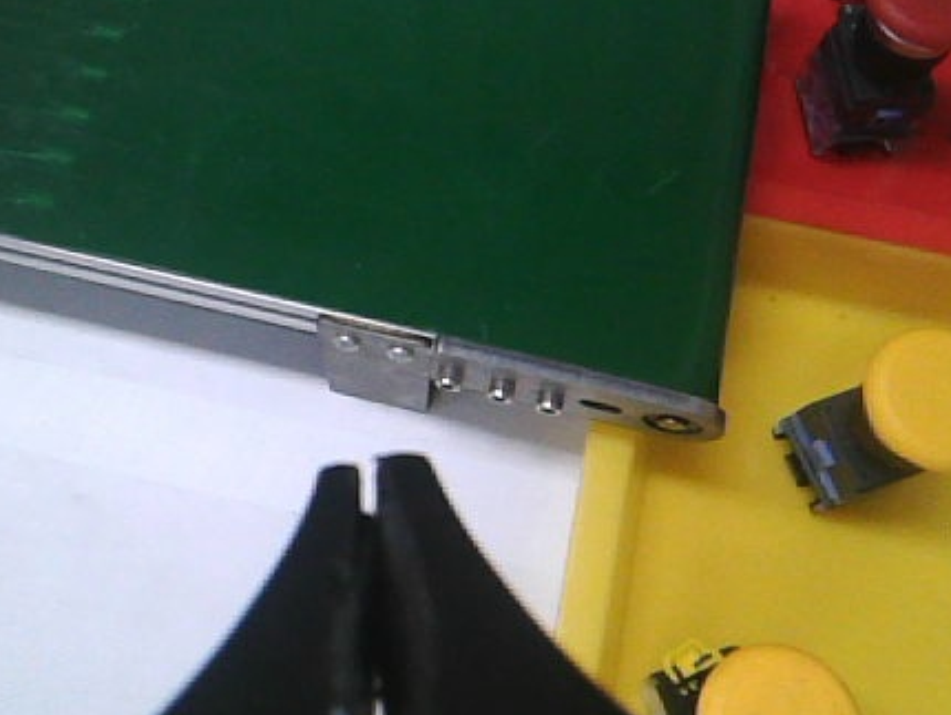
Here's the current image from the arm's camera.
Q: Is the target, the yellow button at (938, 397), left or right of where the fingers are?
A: right
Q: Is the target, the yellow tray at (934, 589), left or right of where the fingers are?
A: right
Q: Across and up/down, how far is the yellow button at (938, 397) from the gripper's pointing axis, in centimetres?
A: 14.3 cm right, 6.4 cm down
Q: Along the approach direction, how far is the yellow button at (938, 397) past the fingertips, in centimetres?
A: about 15.4 cm
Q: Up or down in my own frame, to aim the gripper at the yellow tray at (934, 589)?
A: down
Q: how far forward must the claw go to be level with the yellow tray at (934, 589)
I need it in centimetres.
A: about 18.2 cm
